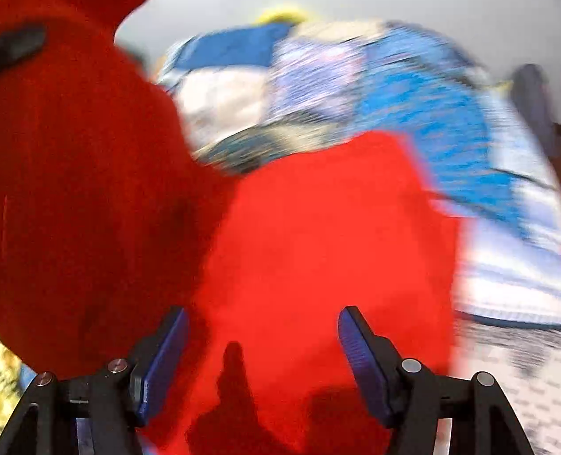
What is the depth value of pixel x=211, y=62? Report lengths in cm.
Roughly 42.2 cm
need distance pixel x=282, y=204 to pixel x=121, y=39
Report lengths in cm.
Roughly 163.7 cm
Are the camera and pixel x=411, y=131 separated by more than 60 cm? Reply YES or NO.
NO
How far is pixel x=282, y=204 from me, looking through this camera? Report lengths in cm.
Roughly 22.5 cm
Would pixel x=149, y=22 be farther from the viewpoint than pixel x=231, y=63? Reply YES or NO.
YES
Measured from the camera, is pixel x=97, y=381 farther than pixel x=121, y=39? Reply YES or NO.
NO
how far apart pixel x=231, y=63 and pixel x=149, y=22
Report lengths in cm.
Roughly 114.6 cm
